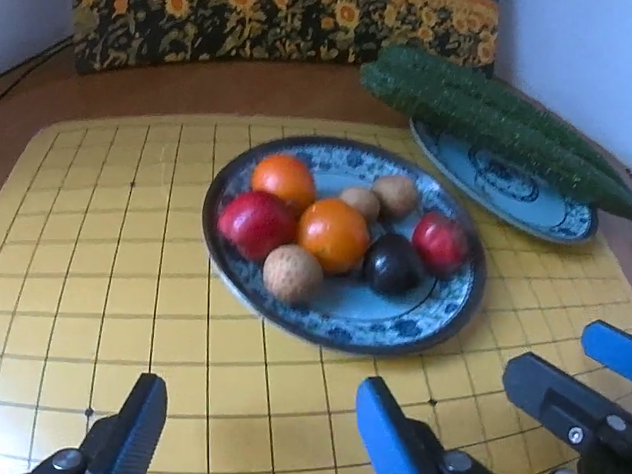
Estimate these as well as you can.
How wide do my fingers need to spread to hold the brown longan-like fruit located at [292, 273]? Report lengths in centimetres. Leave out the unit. 2.3
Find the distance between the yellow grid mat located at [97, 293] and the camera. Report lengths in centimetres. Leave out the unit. 17.0
